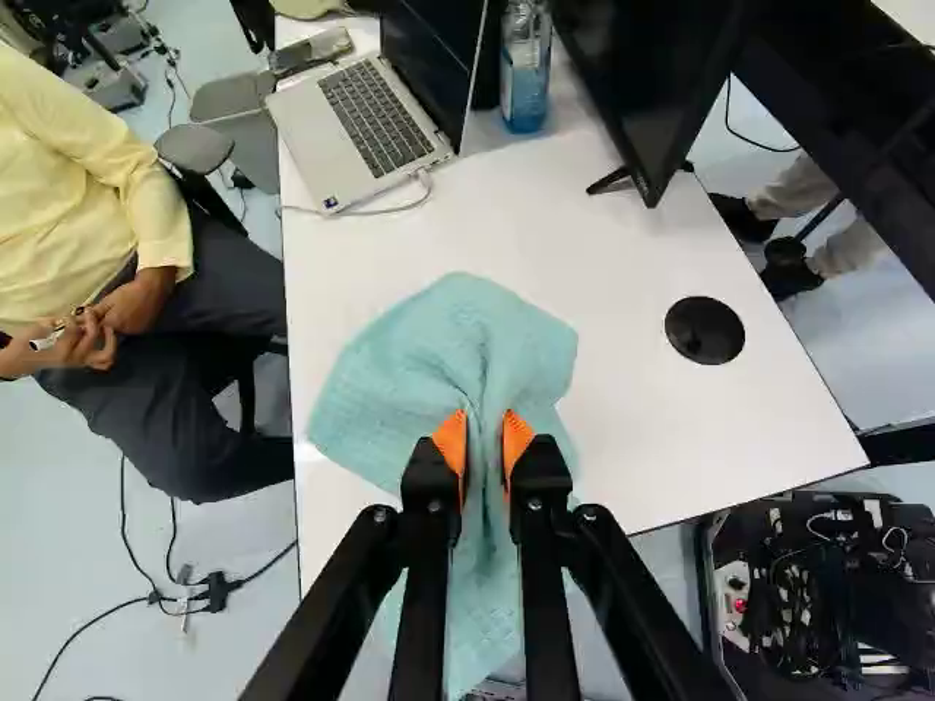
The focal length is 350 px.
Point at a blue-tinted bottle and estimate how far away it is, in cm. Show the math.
Location: (525, 66)
Edges: (502, 66), (550, 68)
Size in pixels = √((550 − 502)² + (68 − 66)²) = 48 px
Real size ≈ 6.6 cm
Distance from the camera = focal length × real size / size in pixels = 350 × 6.6 / 48 = 48.1 cm
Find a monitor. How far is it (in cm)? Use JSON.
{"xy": [658, 75], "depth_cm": 35.9}
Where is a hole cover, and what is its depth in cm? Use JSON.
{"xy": [703, 332], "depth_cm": 40.7}
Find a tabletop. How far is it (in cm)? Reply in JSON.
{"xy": [630, 454], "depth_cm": 36.5}
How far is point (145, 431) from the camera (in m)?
0.61
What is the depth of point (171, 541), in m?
1.12
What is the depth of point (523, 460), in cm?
14.5
